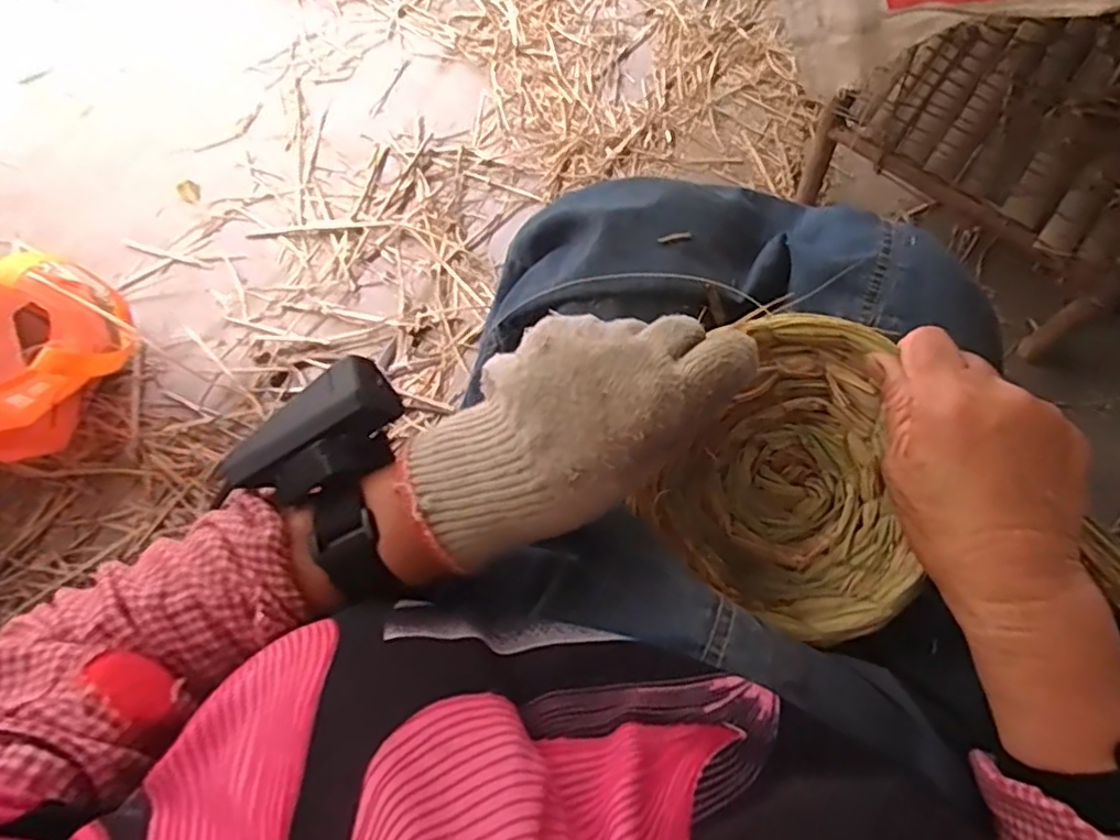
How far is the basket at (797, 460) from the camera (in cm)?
34.4
